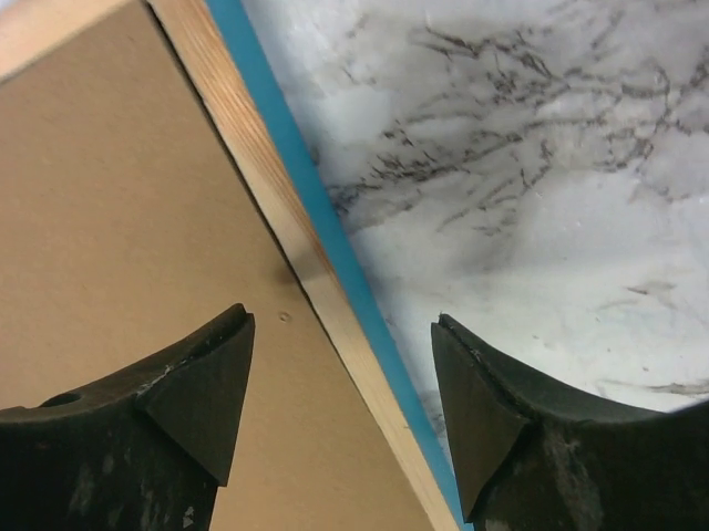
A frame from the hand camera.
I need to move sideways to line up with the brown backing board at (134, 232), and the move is 0.08 m to the left.
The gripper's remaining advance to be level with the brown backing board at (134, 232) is 0.04 m.
